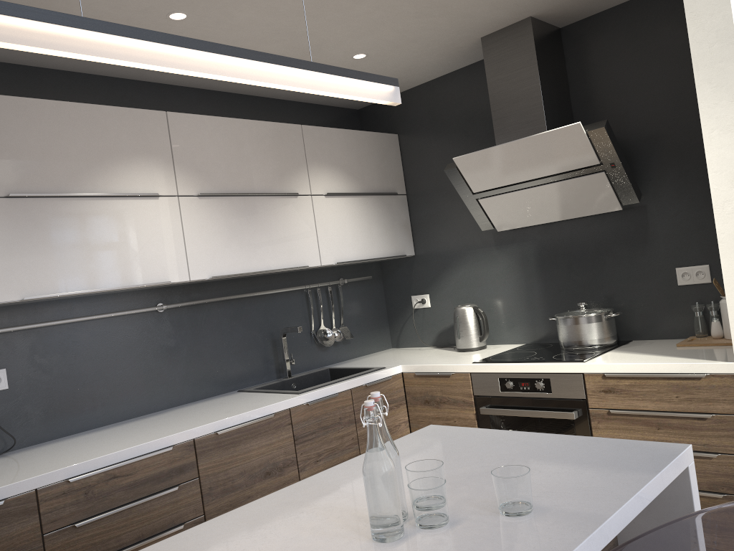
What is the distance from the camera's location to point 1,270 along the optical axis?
2378mm

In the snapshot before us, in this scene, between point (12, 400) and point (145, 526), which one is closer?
point (145, 526)

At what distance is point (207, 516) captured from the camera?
8.43 feet

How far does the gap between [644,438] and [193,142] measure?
2399 millimetres

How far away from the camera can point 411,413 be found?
348 cm

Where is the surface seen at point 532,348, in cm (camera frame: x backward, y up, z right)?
(-340, -39, 88)

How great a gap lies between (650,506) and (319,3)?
2.18 metres

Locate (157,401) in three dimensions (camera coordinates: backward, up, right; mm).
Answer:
(-3101, -614, -1023)

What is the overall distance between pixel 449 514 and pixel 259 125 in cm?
250

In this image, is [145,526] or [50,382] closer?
[145,526]

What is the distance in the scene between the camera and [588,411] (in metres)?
2.80

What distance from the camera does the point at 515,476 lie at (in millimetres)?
1239

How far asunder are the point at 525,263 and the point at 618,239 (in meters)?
0.55

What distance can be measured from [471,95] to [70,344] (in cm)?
253

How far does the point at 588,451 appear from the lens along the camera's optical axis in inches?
62.2

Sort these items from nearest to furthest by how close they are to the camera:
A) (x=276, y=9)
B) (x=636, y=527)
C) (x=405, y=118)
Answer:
(x=636, y=527) < (x=276, y=9) < (x=405, y=118)

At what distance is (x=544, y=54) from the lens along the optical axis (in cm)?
315

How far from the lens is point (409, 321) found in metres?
4.22

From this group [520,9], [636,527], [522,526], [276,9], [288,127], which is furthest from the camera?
[288,127]

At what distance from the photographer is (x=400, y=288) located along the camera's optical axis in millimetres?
4247

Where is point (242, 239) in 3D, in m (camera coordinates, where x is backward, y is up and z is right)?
(-3.17, 0.18, -0.62)

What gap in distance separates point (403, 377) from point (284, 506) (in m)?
2.07
